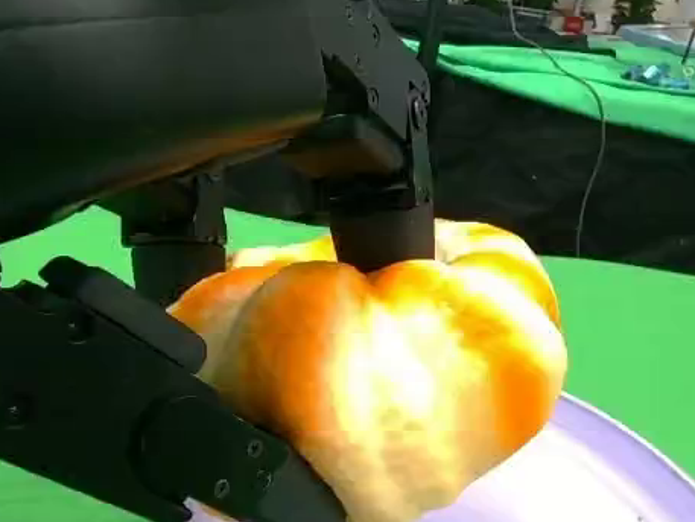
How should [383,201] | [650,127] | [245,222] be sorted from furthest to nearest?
[650,127] → [245,222] → [383,201]

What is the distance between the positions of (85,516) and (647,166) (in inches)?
28.79

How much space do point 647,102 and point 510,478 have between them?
628 mm

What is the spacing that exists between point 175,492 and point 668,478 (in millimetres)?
207

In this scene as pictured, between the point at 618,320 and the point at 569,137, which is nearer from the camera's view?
the point at 618,320

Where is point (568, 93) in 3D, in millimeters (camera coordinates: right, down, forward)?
(266, -203, 736)

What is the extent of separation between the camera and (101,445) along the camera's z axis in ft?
0.275

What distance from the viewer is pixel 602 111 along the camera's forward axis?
727 millimetres

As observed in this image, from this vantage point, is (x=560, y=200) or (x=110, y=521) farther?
(x=560, y=200)

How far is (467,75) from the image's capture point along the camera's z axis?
2.426 feet

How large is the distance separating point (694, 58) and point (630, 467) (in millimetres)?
1127

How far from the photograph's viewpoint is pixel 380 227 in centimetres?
13.7

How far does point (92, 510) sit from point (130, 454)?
15.1cm

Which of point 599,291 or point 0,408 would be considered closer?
point 0,408

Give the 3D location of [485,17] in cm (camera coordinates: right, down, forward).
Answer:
(25.4, -44.9, 112.2)

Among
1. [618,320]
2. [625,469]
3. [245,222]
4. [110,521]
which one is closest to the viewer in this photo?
[110,521]

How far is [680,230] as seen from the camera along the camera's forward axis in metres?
0.758

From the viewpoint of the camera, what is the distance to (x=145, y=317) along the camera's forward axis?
92mm

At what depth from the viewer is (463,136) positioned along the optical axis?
768mm

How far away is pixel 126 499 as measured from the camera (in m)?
0.086

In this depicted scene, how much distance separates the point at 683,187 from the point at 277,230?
0.546 m

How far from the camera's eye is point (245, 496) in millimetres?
98

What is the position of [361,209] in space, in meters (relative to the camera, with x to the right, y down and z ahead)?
(0.003, -0.012, 0.137)
